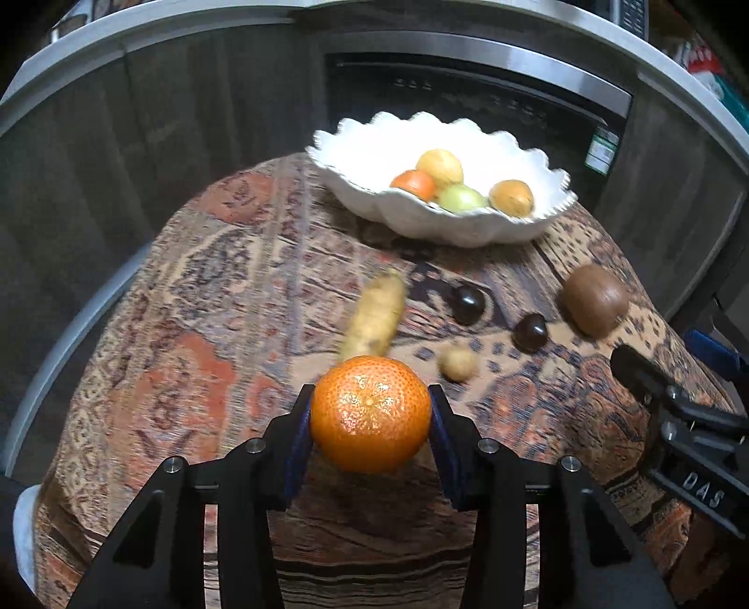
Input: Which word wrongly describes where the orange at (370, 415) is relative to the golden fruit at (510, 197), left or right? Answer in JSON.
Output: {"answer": "right"}
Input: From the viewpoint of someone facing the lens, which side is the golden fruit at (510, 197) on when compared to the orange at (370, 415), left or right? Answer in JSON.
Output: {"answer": "left"}
